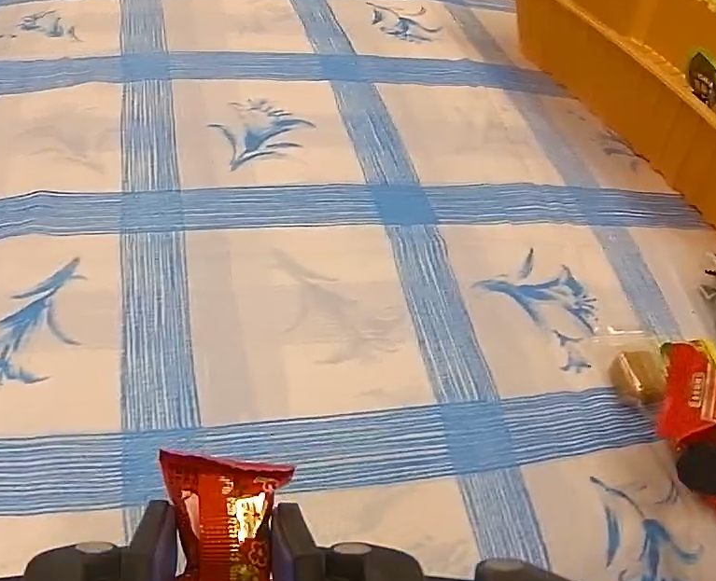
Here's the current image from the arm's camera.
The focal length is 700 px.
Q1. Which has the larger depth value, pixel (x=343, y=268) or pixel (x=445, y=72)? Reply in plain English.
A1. The farther one is pixel (x=445, y=72).

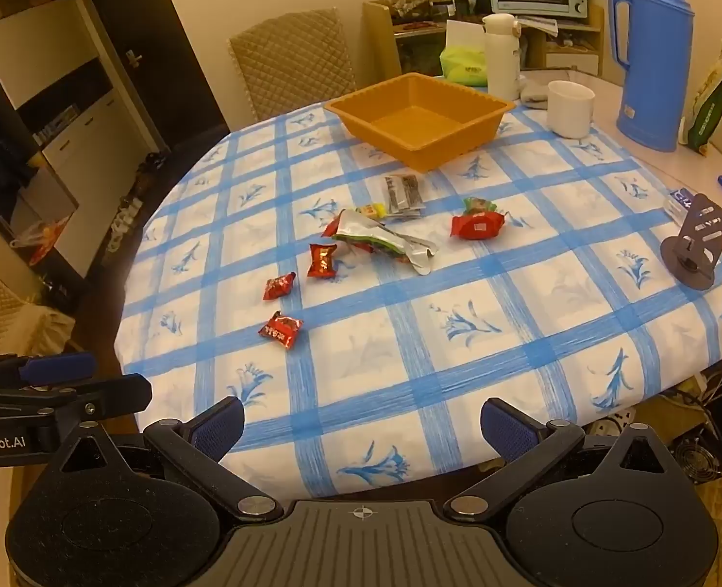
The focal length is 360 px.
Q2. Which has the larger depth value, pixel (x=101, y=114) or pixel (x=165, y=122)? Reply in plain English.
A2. The farther one is pixel (x=165, y=122).

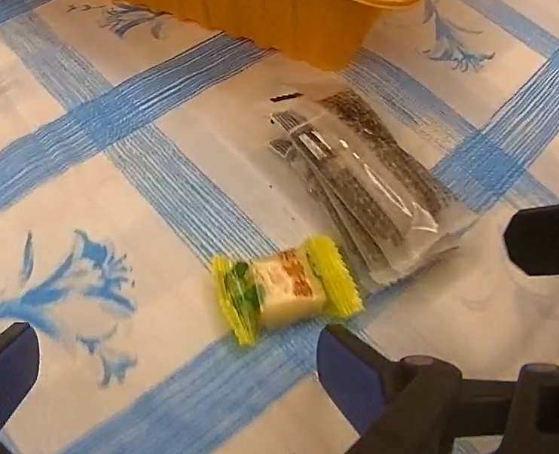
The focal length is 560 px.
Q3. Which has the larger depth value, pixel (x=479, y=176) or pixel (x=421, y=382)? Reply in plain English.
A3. The farther one is pixel (x=479, y=176).

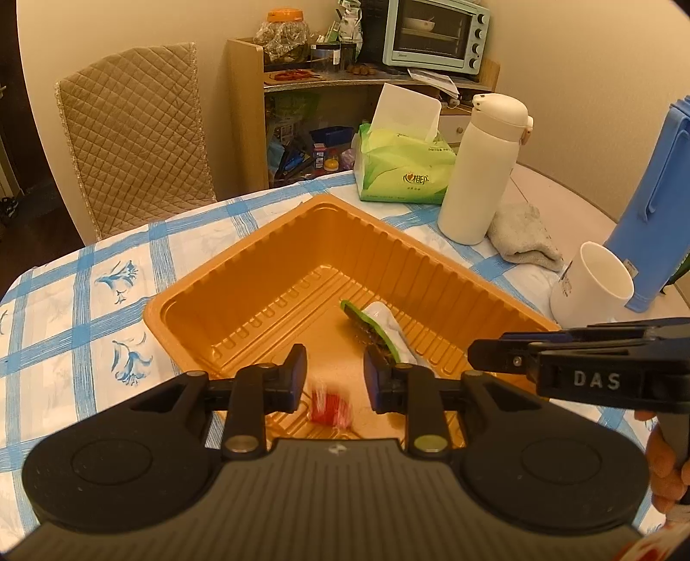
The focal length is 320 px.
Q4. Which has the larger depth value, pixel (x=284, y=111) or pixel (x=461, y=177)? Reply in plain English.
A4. The farther one is pixel (x=284, y=111).

